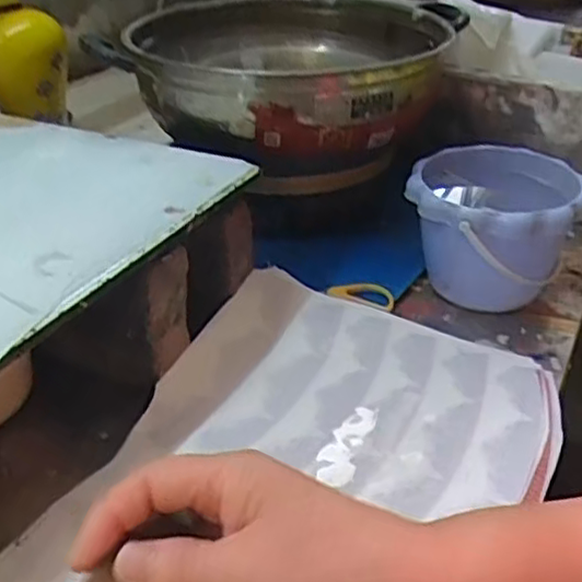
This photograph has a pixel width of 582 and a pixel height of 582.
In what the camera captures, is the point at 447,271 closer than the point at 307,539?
No

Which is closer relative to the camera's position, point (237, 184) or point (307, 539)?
point (307, 539)

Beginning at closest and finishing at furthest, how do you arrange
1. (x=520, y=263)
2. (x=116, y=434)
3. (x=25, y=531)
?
(x=25, y=531)
(x=116, y=434)
(x=520, y=263)

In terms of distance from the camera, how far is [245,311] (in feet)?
2.026

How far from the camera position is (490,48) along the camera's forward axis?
0.845 metres

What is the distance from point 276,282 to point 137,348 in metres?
0.155

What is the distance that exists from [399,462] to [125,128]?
639 mm

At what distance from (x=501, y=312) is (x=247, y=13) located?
1.669 ft

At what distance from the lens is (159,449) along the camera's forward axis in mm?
516

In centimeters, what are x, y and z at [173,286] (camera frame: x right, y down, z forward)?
(-8.5, -0.4, 52.7)

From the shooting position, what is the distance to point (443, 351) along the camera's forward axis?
2.010ft

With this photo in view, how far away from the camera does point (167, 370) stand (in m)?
0.552

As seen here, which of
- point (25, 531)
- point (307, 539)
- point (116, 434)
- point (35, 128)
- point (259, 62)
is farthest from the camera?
point (259, 62)

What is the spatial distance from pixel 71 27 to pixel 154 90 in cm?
62.8

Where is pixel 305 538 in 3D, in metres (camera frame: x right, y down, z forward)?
(0.005, 0.091, 0.265)

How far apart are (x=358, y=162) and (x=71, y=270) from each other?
1.048 ft

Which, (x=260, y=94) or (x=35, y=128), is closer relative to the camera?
(x=260, y=94)

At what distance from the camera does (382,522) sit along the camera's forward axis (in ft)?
0.907

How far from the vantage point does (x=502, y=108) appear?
0.861 meters

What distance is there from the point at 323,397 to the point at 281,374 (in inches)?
1.59

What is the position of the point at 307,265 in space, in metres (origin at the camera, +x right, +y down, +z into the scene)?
(0.017, -0.026, 0.728)

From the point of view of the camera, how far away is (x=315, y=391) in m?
0.582

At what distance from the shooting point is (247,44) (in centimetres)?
93.7
